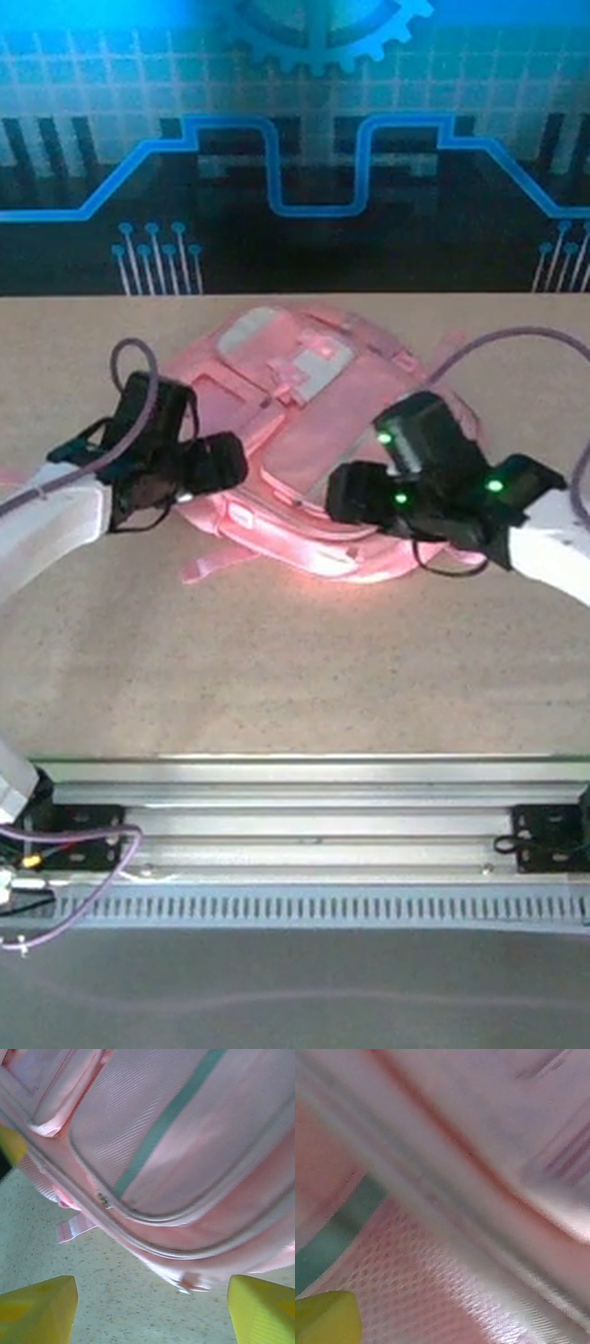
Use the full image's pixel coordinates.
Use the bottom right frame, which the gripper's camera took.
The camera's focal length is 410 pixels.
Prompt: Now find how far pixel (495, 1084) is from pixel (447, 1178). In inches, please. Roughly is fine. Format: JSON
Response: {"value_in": 1}

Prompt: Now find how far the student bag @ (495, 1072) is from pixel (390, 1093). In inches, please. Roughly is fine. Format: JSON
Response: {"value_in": 1}

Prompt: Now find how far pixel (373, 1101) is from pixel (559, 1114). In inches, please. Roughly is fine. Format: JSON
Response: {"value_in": 2}

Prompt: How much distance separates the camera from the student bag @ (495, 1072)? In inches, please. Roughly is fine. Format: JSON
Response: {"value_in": 4}

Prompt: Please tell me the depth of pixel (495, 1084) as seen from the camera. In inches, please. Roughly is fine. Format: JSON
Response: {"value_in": 4}

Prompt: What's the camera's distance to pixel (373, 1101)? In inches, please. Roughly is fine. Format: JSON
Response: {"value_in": 4}

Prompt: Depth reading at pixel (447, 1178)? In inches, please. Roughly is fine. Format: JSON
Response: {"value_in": 4}

